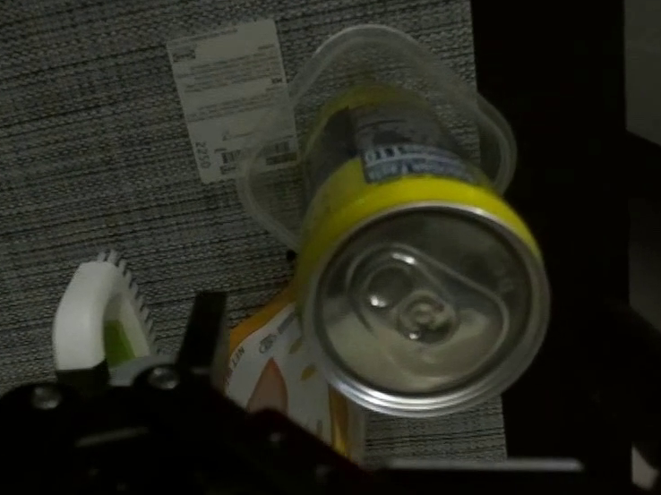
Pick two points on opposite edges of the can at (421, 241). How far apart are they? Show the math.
Actual size ≈ 5.5 cm
Endpoints: (303, 335), (491, 187)
Size in the image = √((491 − 303)² + (335 − 187)²) = 239 px
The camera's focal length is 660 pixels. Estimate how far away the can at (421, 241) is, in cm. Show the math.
Depth = focal length × actual size ÷ size in the image = 660 × 5.5 ÷ 239 = 15.2 cm
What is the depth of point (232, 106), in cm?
28.0
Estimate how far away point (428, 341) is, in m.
0.154
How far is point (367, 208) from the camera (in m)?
0.145
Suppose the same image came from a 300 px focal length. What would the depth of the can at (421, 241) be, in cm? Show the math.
Depth = focal length × actual size ÷ size in the image = 300 × 5.5 ÷ 239 = 6.9 cm
